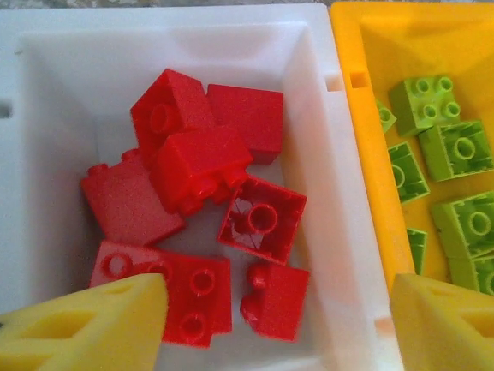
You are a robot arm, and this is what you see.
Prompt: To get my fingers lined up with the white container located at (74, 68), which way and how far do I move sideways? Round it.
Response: For the white container: 8 centimeters to the left.

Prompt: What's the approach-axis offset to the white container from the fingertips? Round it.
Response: That'd be 6 centimeters.

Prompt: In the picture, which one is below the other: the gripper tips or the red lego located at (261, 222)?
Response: In the picture, the gripper tips are below the red lego located at (261, 222).

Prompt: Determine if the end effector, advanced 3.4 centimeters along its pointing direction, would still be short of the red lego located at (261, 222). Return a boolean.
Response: True

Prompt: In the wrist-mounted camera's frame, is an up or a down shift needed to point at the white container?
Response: Should be up.

